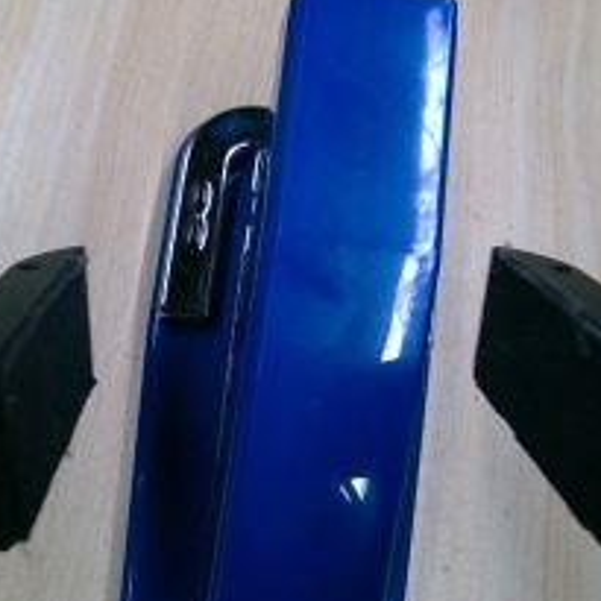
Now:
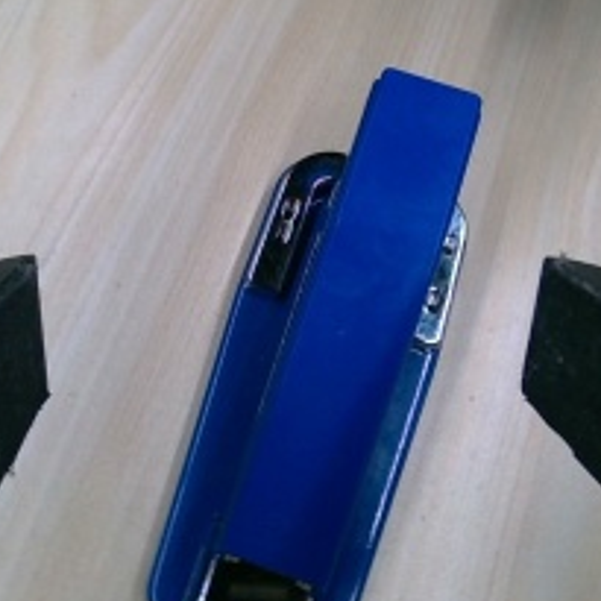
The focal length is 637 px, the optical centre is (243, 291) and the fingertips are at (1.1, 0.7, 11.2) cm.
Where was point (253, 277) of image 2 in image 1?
[168, 299]
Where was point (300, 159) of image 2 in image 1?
[202, 123]
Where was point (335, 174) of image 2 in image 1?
[254, 138]
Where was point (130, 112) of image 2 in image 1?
out of view
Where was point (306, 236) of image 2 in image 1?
[228, 234]
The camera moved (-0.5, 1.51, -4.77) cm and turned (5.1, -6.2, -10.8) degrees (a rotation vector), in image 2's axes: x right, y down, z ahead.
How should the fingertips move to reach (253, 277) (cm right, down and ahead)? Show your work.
In image 1: (168, 299)
Lens distortion: small
Corrected for the turn = (168, 299) rotated by (-5.1, 6.2, 10.8) degrees = (231, 348)
Parallax in y = 348 - 277 = 71 px
Pixels from centre = 348 - 291 = 57 px
Depth = (focal length * move down - pixels from centre * move ahead) / parallax = (637 * 1.51 - 57 * (-4.77)) / 71 = (961.87 - (-271.89)) / 71 = 1233.76 / 71 = 17.4 cm
Right of the camera = (x - centre x) * depth / focal length = (253 - 243) * 17.4 / 637 = 0.3 cm
Down from the camera = (y - centre y) * depth / focal length = (277 - 291) * 17.4 / 637 = -0.4 cm
From the fingertips = (right, down, depth) - fingertips = (0.3, -0.4, 17.4) - (1.1, 0.7, 11.2) = (-0.8, -1.1, 6.2) cm
Would the fingertips close on that exact spot? no
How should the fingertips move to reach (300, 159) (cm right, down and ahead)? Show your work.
In image 1: (202, 123)
Lens distortion: small
Corrected for the turn = (202, 123) rotated by (-5.1, 6.2, 10.8) degrees = (297, 184)
Parallax in y = 184 - 159 = 25 px
Pixels from centre = 184 - 291 = -107 px
Depth = (focal length * move down - pixels from centre * move ahead) / parallax = (637 * 1.51 - (-107) * (-4.77)) / 25 = (961.87 - 510.39) / 25 = 451.48 / 25 = 18.1 cm
Right of the camera = (x - centre x) * depth / focal length = (300 - 243) * 18.1 / 637 = 1.6 cm
Down from the camera = (y - centre y) * depth / focal length = (159 - 291) * 18.1 / 637 = -3.8 cm
From the fingertips = (right, down, depth) - fingertips = (1.6, -3.8, 18.1) - (1.1, 0.7, 11.2) = (0.5, -4.5, 6.9) cm
Would the fingertips close on that exact spot? no
